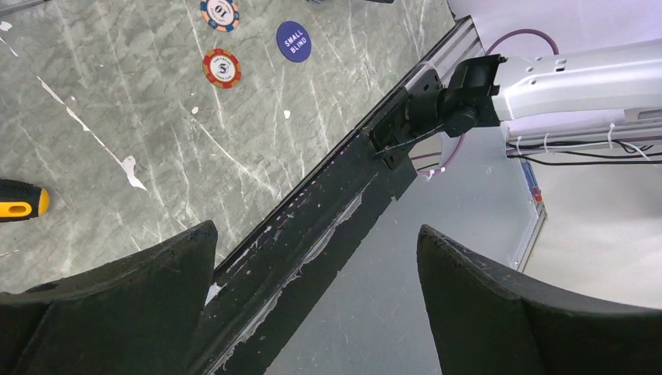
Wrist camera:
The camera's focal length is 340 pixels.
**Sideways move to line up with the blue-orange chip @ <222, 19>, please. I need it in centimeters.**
10.9 centimeters left

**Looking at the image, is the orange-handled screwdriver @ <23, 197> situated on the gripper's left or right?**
left

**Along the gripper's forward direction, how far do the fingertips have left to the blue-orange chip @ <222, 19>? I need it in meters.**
about 0.274 meters

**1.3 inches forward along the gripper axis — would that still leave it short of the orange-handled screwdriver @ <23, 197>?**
yes

